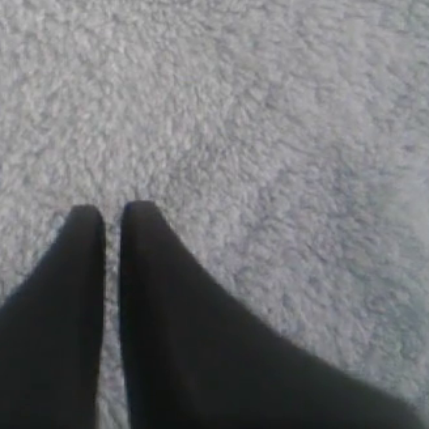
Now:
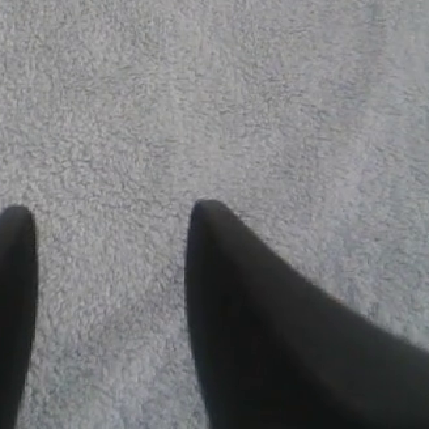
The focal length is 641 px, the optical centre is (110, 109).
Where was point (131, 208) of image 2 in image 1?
[191, 4]
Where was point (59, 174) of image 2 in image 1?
out of view
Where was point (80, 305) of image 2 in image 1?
[129, 153]
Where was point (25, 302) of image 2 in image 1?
on the gripper
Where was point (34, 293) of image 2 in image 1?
on the gripper
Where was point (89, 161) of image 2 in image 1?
out of view
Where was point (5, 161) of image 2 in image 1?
out of view
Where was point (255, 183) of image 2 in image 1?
out of view
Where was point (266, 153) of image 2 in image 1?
out of view
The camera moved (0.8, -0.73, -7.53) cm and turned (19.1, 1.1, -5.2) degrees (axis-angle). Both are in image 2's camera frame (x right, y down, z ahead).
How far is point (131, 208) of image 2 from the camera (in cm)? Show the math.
In image 1: (191, 4)
Lens distortion: small
With the camera's turn undone = (191, 4) rotated by (-19.1, -1.1, 5.2) degrees = (178, 227)
Shift in x = 178 - 131 = 47 px
Pixels from centre = 178 - 110 = 68 px
Depth = (focal length * move right - pixels from centre * move ahead) / shift = (641 * 0.8 - 68 * (-7.53)) / 47 = (512.8 - (-512.04)) / 47 = 1024.84 / 47 = 21.8 cm
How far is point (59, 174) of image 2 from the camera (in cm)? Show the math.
In image 1: out of view, so can't triangulate
Depth by eye ≈ 22.1 cm
